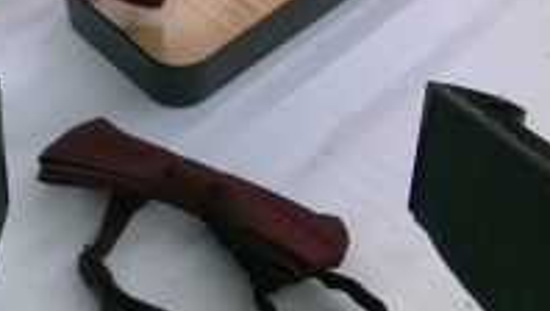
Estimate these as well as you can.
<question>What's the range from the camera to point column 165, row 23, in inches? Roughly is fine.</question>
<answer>12</answer>
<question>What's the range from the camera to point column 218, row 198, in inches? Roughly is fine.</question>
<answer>9</answer>
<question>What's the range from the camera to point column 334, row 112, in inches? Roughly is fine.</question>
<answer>12</answer>
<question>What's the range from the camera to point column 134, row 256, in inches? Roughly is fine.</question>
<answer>9</answer>
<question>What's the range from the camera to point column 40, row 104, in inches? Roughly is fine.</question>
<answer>11</answer>
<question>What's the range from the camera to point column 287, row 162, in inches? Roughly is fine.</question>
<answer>11</answer>
